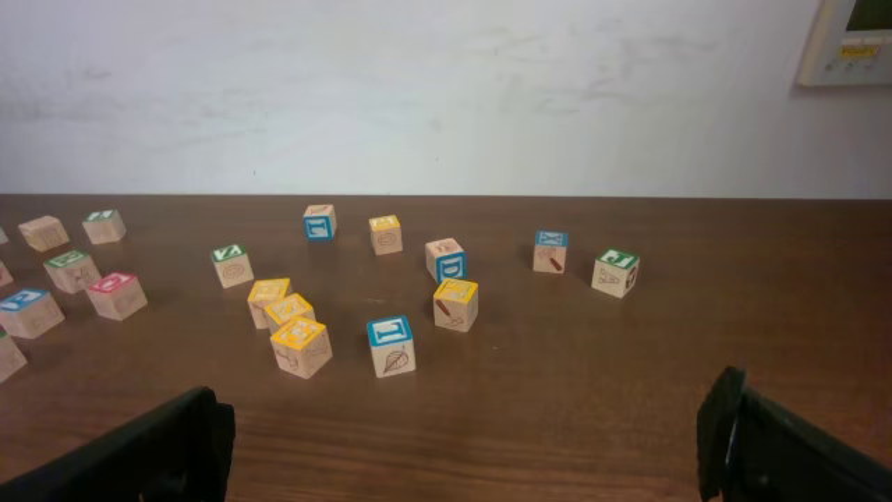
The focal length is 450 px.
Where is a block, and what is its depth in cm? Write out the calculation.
Pixel: (392, 342)
Edge pixels: (387, 318), (397, 374)
Size in pixels = sqrt((397 - 387)^2 + (374 - 318)^2) = 57 px
True size ≈ 4.2 cm
Distance = focal length * true size / size in pixels = 450 * 4.2 / 57 = 33.2 cm
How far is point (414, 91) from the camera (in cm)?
57.5
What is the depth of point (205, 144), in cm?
63.8
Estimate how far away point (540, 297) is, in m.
0.421
